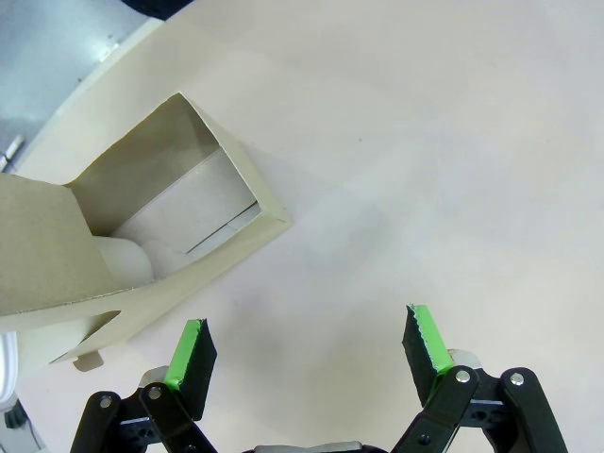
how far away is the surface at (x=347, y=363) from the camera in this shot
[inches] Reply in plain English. That's 9.1 inches.
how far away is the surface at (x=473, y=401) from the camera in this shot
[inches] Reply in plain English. That's 3.3 inches.
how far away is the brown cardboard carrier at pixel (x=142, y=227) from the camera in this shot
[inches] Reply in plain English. That's 10.4 inches.
